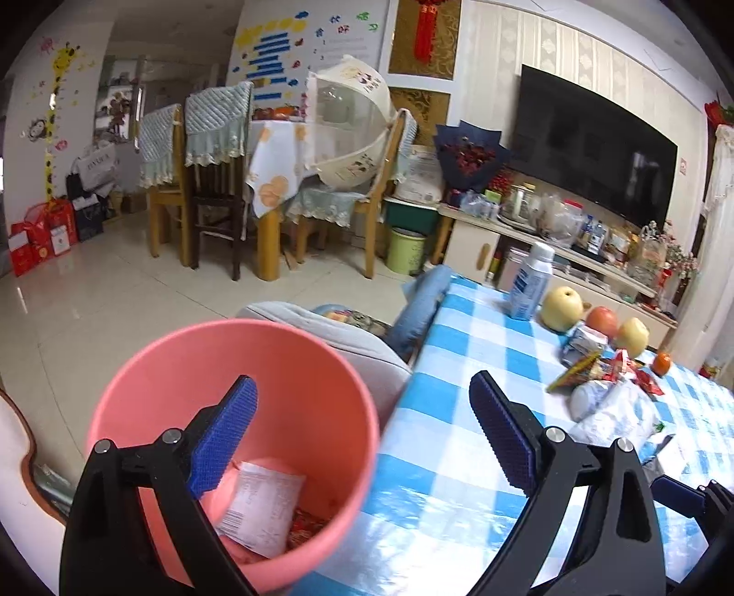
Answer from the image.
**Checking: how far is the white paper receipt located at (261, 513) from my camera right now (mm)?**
Maybe 193 mm.

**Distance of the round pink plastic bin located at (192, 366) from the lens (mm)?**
About 223 mm from the camera.

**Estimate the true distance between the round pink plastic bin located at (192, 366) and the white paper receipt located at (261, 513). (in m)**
Close to 0.153 m.

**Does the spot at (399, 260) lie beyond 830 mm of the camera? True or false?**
true

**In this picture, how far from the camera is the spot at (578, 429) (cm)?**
About 20.9 cm.

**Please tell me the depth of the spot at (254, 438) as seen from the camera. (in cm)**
I'd say 25.0 cm.

